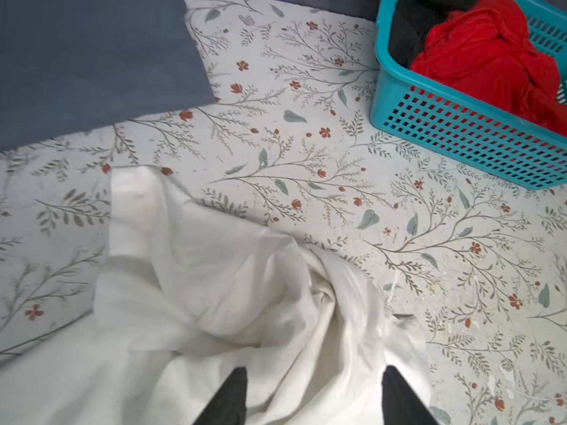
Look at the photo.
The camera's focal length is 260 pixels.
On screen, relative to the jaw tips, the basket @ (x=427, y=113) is higher.
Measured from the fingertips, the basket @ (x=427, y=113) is 318 mm away.
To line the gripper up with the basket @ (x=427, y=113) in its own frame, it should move 142 mm right and 67 mm up.
